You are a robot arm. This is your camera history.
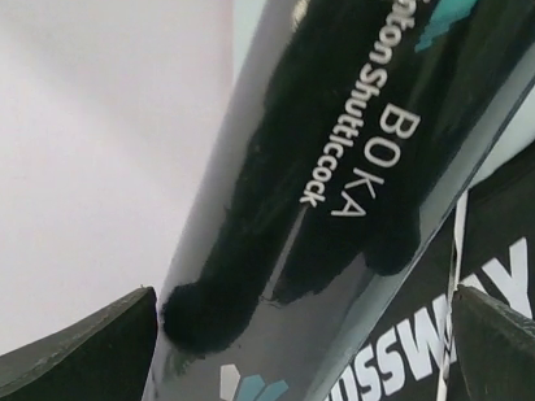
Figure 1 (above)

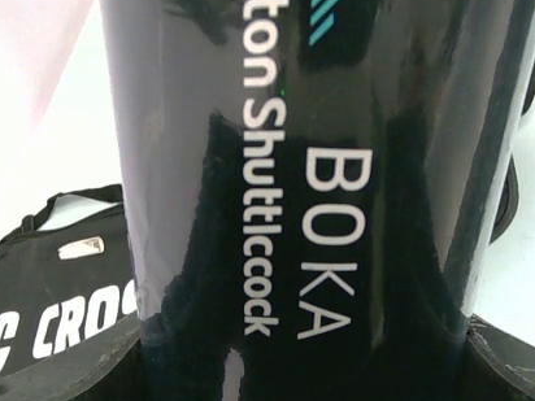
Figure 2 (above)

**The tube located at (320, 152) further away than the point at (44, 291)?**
nope

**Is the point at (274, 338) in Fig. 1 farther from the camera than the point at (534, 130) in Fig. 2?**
nope

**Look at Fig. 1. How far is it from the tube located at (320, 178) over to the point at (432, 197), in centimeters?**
2.7 cm

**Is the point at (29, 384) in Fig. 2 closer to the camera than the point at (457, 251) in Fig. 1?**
yep

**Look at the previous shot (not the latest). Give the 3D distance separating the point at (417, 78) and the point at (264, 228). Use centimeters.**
4.6 cm

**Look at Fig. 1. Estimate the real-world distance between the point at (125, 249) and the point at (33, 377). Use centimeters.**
60.5 cm

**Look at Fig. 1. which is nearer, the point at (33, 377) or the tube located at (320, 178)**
the point at (33, 377)

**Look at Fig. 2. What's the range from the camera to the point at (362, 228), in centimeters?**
7.1 cm

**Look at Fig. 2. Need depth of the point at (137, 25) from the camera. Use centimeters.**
7.0 cm

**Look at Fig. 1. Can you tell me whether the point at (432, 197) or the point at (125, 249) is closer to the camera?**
the point at (432, 197)

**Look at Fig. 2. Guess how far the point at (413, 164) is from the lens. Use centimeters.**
6.9 cm

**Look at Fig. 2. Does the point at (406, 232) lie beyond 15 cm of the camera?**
nope

